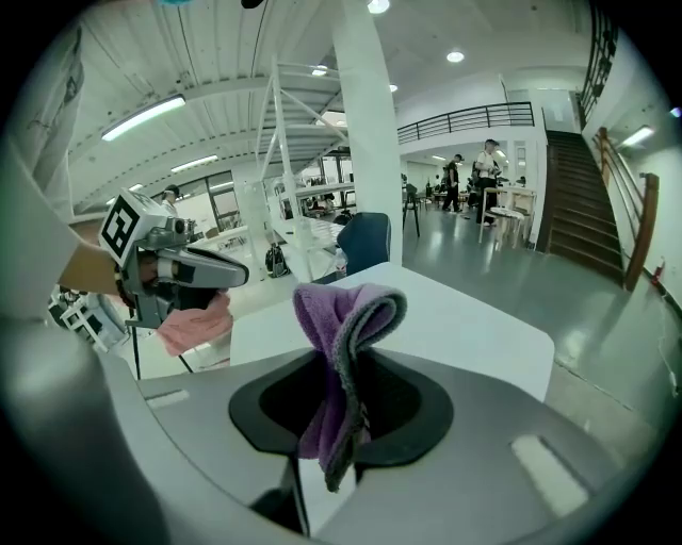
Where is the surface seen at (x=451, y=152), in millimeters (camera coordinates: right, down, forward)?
(3372, -3671, 3805)

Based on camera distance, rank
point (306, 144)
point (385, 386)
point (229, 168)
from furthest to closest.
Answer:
point (229, 168)
point (306, 144)
point (385, 386)

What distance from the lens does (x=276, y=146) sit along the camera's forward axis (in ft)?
3.229

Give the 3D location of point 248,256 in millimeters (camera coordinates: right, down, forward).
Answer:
(-2126, -311, 3308)

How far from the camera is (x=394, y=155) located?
2.830ft

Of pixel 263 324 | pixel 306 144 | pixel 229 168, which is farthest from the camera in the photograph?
pixel 229 168

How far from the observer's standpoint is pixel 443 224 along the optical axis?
8.824 ft

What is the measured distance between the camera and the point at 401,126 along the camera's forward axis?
439.7 centimetres

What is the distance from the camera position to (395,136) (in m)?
0.816

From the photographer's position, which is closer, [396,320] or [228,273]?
[396,320]

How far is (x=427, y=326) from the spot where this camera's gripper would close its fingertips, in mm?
322

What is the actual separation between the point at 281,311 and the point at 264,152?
2.662 metres

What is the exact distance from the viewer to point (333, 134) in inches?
38.92

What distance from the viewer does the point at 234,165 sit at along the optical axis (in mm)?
3590

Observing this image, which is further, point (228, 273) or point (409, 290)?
point (409, 290)

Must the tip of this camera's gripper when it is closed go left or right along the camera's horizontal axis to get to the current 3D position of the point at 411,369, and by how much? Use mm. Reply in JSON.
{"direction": "right", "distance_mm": 42}

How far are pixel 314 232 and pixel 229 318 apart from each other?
3.429 ft

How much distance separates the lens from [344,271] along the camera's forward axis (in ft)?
3.058

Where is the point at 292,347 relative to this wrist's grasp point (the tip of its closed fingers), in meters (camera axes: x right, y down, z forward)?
(-0.109, 0.125, 0.231)

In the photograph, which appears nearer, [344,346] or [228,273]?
[344,346]

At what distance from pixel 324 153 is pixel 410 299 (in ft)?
5.555

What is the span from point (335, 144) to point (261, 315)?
1.496 meters

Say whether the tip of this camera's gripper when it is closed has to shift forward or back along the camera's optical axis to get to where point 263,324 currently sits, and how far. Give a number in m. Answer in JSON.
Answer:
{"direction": "forward", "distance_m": 0.307}

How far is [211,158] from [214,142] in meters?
0.616

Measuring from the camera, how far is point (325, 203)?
508.4cm

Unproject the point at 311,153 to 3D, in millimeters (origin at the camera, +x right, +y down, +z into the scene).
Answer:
(-321, -1178, 1408)

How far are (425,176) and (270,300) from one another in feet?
19.142
